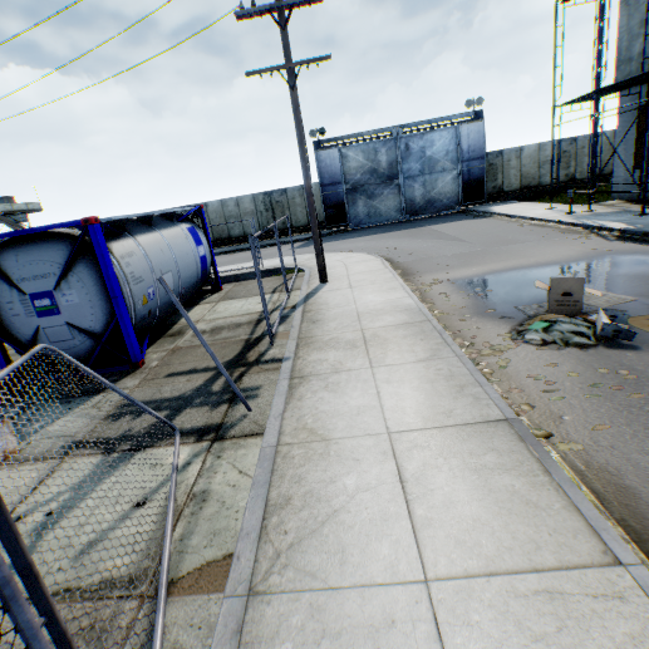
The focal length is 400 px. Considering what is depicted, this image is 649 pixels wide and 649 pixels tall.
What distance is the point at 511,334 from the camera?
24.0ft

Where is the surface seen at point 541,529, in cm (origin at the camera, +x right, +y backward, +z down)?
(170, -322, 160)

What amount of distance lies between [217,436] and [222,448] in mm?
328

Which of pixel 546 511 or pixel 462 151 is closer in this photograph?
pixel 546 511

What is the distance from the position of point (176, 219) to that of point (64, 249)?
206 inches

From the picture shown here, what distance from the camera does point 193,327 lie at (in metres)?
5.05

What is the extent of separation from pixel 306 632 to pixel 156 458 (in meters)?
2.59

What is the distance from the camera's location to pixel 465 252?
588 inches

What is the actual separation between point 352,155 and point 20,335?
25203mm

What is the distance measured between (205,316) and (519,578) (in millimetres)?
9724

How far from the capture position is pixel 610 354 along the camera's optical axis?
615 cm

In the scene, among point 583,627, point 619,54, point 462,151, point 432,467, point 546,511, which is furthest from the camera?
point 462,151

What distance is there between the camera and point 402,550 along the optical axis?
10.5ft

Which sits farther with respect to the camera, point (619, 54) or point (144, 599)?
point (619, 54)

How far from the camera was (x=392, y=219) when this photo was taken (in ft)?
98.0

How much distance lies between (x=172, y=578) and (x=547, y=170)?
33440 millimetres

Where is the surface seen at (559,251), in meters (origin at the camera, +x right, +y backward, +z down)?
(7.25, -12.84, -2.27)

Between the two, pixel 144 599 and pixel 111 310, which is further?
pixel 111 310

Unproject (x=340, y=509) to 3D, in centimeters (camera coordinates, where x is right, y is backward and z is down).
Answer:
(14, -369, 170)

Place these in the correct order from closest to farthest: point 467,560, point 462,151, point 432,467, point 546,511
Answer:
point 467,560, point 546,511, point 432,467, point 462,151

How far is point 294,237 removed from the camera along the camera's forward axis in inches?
1116

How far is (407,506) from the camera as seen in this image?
3.62 m

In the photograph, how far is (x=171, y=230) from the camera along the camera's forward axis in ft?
36.8
